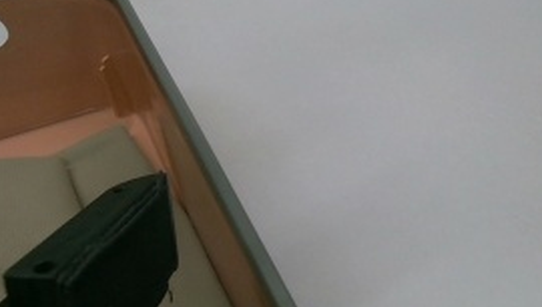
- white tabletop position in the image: column 458, row 93
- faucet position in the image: Not found
